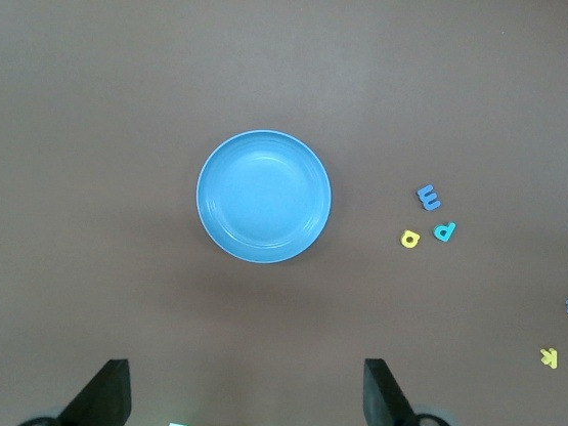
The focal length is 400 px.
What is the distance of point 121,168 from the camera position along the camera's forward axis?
1.959 ft

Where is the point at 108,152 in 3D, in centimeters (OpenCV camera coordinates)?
(-26.5, -9.2, 59.2)

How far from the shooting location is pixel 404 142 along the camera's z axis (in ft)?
1.947

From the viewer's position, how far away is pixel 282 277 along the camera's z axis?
0.630m

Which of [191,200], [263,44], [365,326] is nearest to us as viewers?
[263,44]

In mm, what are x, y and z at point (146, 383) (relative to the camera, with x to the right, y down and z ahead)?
(-234, 291, 663)

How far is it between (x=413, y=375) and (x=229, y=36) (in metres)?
0.608

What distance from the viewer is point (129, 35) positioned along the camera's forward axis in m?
0.562

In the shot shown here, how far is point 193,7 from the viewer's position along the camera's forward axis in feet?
1.825

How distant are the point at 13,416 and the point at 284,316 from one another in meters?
0.515

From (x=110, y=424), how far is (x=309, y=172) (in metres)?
0.489

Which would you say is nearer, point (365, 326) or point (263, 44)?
point (263, 44)

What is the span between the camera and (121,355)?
25.75 inches

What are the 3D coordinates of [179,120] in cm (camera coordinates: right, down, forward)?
(-15.5, -13.7, 58.5)

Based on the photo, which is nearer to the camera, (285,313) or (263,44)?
(263,44)

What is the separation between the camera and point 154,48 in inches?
22.28

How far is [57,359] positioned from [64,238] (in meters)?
0.218

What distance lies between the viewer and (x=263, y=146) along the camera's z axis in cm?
58.4

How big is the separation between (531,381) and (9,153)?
91.7 centimetres

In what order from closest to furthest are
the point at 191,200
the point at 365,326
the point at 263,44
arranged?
1. the point at 263,44
2. the point at 191,200
3. the point at 365,326

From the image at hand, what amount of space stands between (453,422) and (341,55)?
0.628 m

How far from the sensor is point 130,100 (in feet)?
1.900

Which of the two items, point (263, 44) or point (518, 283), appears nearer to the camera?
point (263, 44)
